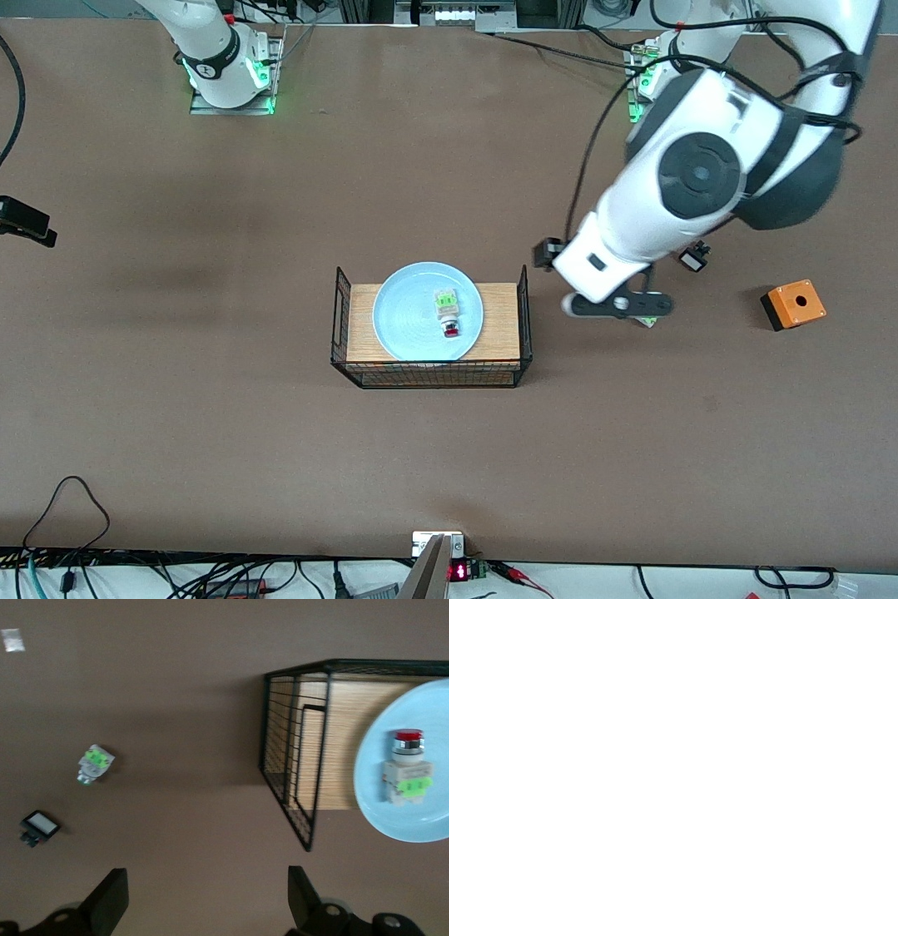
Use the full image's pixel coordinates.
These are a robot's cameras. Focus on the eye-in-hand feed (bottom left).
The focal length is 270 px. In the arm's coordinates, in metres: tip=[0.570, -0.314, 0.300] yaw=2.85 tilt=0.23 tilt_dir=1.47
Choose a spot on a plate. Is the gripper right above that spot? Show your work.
Plate: at (421, 820)
Where the gripper would land: (211, 750)
Offset right in the picture ≈ 0.260 m
Offset up in the picture ≈ -0.059 m
Picture right, in the arm's axes = (cos(yaw), sin(yaw)) = (cos(2.85), sin(2.85)) = (-0.958, 0.287)
Picture up, in the arm's axes = (-sin(yaw), cos(yaw)) = (-0.287, -0.958)
Move = offset right * picture right + offset up * picture up = 0.260 * (-0.958, 0.287) + (-0.059) * (-0.287, -0.958) = (-0.232, 0.131) m
Goal = tip + move = (0.570, -0.314) + (-0.232, 0.131) = (0.338, -0.183) m
Length of the move = sqrt((-0.232)^2 + 0.131^2) = 0.266 m
Lined up (within 0.02 m)? 0.266 >= 0.02, so no
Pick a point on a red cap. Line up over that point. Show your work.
Red cap: at (408, 735)
Where the gripper would land: (211, 750)
Offset right in the picture ≈ 0.214 m
Offset up in the picture ≈ 0.052 m
Picture right, in the arm's axes = (cos(yaw), sin(yaw)) = (cos(2.85), sin(2.85)) = (-0.958, 0.287)
Picture up, in the arm's axes = (-sin(yaw), cos(yaw)) = (-0.287, -0.958)
Move = offset right * picture right + offset up * picture up = 0.214 * (-0.958, 0.287) + 0.052 * (-0.287, -0.958) = (-0.220, 0.012) m
Goal = tip + move = (0.570, -0.314) + (-0.220, 0.012) = (0.350, -0.302) m
Length of the move = sqrt((-0.220)^2 + 0.012^2) = 0.220 m
Lined up before moving (within 0.02 m)? 0.220 >= 0.02, so no
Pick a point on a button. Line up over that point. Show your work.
Button: at (407, 771)
Where the gripper would land: (211, 750)
Offset right in the picture ≈ 0.216 m
Offset up in the picture ≈ 0.013 m (as if seen from straight overhead; perspective puts the point's pixel below the landing spot)
Picture right, in the arm's axes = (cos(yaw), sin(yaw)) = (cos(2.85), sin(2.85)) = (-0.958, 0.287)
Picture up, in the arm's axes = (-sin(yaw), cos(yaw)) = (-0.287, -0.958)
Move = offset right * picture right + offset up * picture up = 0.216 * (-0.958, 0.287) + 0.013 * (-0.287, -0.958) = (-0.211, 0.050) m
Goal = tip + move = (0.570, -0.314) + (-0.211, 0.050) = (0.359, -0.264) m
Length of the move = sqrt((-0.211)^2 + 0.050^2) = 0.217 m
Lined up before moving (within 0.02 m)? 0.217 >= 0.02, so no
